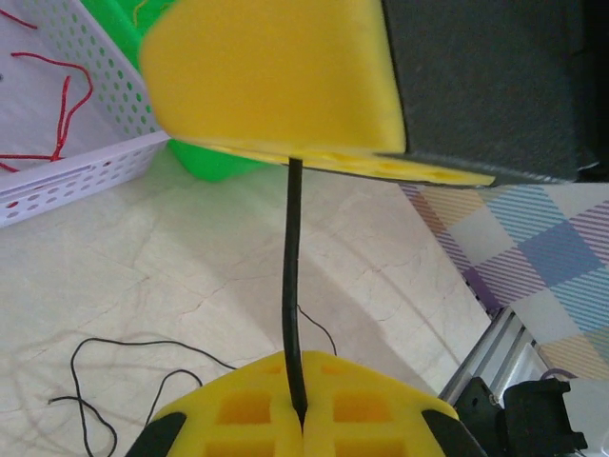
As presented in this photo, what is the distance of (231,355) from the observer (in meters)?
0.351

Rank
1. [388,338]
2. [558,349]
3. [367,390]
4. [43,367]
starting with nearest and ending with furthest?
[367,390], [43,367], [388,338], [558,349]

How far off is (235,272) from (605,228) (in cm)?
55.5

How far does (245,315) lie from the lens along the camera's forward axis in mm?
380

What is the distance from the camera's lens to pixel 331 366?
8.1cm

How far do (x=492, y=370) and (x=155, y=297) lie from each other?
496 millimetres

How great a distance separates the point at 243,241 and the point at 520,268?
1.664 feet

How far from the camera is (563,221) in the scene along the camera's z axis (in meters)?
0.589

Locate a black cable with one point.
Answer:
(293,287)

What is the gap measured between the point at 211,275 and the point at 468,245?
0.517m

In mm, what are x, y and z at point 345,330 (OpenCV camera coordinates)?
(55, 119, 440)

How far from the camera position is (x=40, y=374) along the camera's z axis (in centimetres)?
26.6

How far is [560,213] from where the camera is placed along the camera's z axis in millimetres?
589

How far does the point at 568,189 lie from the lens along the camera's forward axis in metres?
0.574

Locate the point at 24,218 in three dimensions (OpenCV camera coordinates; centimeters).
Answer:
(-22.6, -0.9, 30.4)

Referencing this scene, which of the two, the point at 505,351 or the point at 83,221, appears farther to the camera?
the point at 505,351

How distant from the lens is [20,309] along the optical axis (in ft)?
0.913

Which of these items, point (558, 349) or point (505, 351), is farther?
point (558, 349)
